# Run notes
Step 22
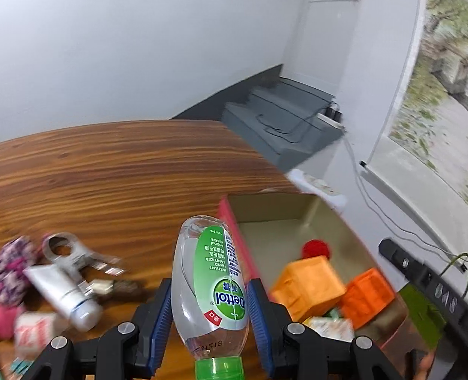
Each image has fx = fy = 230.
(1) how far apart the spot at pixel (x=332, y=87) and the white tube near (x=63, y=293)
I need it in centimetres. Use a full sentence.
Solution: The actual distance between the spot at pixel (x=332, y=87) and the white tube near (x=63, y=293) is close to 173.3 cm.
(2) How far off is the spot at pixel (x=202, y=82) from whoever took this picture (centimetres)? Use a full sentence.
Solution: The picture puts the spot at pixel (x=202, y=82) at a depth of 172.4 cm.
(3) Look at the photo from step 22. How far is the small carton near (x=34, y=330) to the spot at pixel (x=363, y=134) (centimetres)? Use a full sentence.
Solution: The distance separating the small carton near (x=34, y=330) and the spot at pixel (x=363, y=134) is roughly 147.3 cm.
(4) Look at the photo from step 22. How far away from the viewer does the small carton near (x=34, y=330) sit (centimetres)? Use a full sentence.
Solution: In camera coordinates, the small carton near (x=34, y=330) has a depth of 10.7 cm.
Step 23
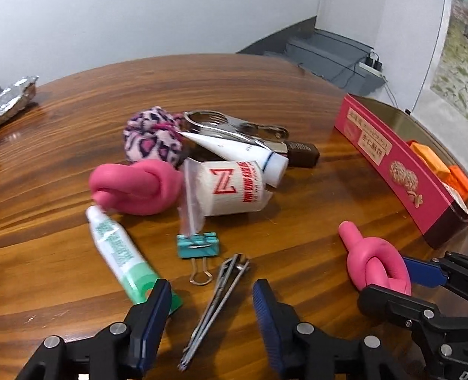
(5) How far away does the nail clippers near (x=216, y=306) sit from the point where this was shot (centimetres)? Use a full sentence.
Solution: The nail clippers near (x=216, y=306) are at a depth of 11.0 cm.
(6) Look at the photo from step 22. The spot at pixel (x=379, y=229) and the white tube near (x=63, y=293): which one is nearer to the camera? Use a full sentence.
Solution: Comparing the spot at pixel (x=379, y=229) and the white tube near (x=63, y=293), the smaller distance from the camera belongs to the white tube near (x=63, y=293).
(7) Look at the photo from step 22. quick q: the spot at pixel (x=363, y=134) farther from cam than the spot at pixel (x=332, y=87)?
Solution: No
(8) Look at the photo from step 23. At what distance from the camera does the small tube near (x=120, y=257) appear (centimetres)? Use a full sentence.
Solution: The picture puts the small tube near (x=120, y=257) at a depth of 12.3 cm.
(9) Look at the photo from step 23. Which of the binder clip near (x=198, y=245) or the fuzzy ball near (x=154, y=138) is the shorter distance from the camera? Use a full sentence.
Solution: Looking at the binder clip near (x=198, y=245) and the fuzzy ball near (x=154, y=138), what sits nearer the lens is the binder clip.
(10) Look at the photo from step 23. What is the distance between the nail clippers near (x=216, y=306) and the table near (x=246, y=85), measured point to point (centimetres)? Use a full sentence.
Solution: Measured in 3D, the distance from the nail clippers near (x=216, y=306) to the table near (x=246, y=85) is 39.1 cm.
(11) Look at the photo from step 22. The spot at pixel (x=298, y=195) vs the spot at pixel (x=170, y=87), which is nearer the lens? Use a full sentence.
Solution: From the camera's viewpoint, the closer of the spot at pixel (x=298, y=195) and the spot at pixel (x=170, y=87) is the spot at pixel (x=298, y=195).
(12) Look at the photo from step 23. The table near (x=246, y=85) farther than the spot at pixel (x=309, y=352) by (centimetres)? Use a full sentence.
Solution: The table near (x=246, y=85) sits deeper in the scene than the spot at pixel (x=309, y=352), by 34.3 cm.
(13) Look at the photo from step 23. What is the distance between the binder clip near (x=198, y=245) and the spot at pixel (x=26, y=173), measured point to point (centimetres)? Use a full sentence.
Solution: The estimated distance from the spot at pixel (x=26, y=173) to the binder clip near (x=198, y=245) is 22.4 cm.
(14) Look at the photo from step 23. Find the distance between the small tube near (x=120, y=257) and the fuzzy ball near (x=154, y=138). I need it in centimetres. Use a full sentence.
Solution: Measured point to point, the small tube near (x=120, y=257) and the fuzzy ball near (x=154, y=138) are 9.5 cm apart.
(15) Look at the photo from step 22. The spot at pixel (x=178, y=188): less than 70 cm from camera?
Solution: Yes
